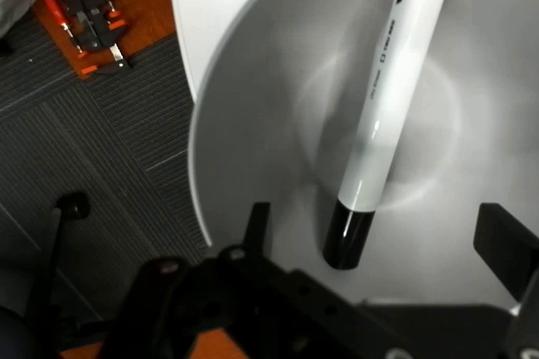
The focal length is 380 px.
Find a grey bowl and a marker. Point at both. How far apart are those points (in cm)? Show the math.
Grey bowl: pixel (257, 116), depth ≈ 16.6 cm
Marker: pixel (389, 100), depth ≈ 16.5 cm
Offset across the image ≈ 5.8 cm
Depth offset = 16.6 − 16.5 = 0.1 cm
Distance = √(offset across the image² + depth offset²) = √(5.8² + 0.1²) = 5.8 cm
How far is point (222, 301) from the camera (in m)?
0.113
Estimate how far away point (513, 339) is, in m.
0.074
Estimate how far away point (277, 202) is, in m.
0.187
